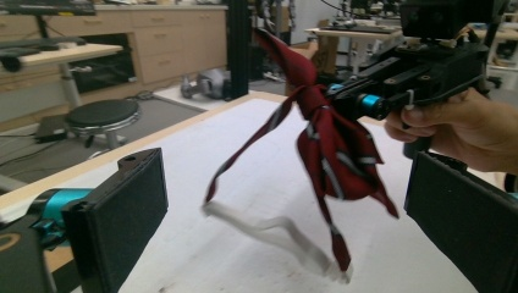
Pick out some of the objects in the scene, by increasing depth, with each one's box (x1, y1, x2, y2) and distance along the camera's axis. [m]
- black round stool: [65, 100, 140, 149], 1.167 m
- wooden drawer cabinet: [48, 11, 132, 37], 2.327 m
- wooden drawer cabinet: [131, 10, 183, 27], 2.714 m
- wooden drawer cabinet: [134, 26, 182, 56], 2.717 m
- wooden drawer cabinet: [140, 51, 184, 83], 2.967 m
- wooden drawer cabinet: [182, 11, 227, 73], 3.246 m

